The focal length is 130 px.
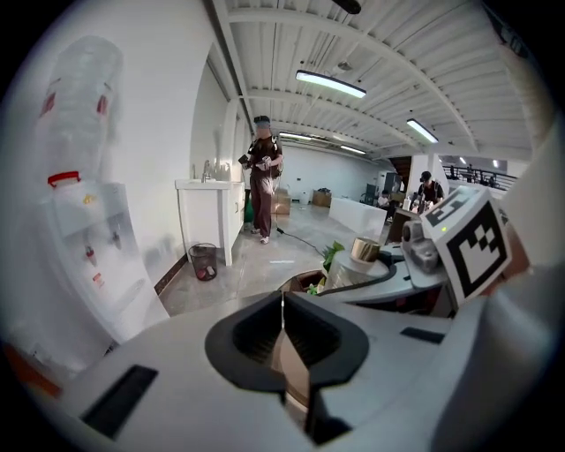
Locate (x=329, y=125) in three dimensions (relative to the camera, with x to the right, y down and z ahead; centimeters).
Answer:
(160.7, -342.2, 375.4)

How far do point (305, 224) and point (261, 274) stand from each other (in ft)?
6.586

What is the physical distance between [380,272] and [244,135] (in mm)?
5035

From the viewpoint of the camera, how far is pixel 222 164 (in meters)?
2.637

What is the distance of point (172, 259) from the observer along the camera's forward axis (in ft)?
3.353

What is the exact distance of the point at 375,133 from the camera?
3.431 meters

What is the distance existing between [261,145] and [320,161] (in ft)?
14.893

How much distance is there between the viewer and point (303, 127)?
4.126m

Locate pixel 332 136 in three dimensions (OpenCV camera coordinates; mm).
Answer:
(1870, -3375, 4262)

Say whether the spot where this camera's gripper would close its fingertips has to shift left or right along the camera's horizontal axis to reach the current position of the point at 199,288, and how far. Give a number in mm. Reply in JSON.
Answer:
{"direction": "left", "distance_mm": 725}

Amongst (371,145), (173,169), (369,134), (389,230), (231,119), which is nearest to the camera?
(173,169)

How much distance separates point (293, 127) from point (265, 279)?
16.468 ft

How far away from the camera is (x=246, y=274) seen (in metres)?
1.270

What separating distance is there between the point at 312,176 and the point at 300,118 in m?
2.456

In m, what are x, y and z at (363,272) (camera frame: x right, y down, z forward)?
(0.078, 0.044, 0.113)

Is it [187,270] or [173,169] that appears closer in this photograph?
[173,169]

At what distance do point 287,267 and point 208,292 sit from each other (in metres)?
0.828

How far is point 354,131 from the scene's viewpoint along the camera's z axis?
3.719 meters

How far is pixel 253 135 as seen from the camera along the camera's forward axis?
4.973 metres

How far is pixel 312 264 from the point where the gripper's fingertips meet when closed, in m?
1.538

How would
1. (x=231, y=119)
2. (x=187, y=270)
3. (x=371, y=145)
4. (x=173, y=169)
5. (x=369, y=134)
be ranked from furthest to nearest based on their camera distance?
(x=371, y=145)
(x=369, y=134)
(x=231, y=119)
(x=187, y=270)
(x=173, y=169)

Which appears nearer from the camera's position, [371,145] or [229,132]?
[229,132]

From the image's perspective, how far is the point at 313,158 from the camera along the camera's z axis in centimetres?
535.7

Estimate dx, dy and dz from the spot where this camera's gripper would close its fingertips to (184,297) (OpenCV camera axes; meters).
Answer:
(-0.790, 0.516, 0.747)

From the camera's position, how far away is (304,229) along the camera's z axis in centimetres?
270.1

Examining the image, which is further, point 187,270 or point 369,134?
point 369,134

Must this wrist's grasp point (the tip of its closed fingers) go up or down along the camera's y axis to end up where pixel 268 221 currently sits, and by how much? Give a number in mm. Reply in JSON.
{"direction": "up", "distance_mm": 132}
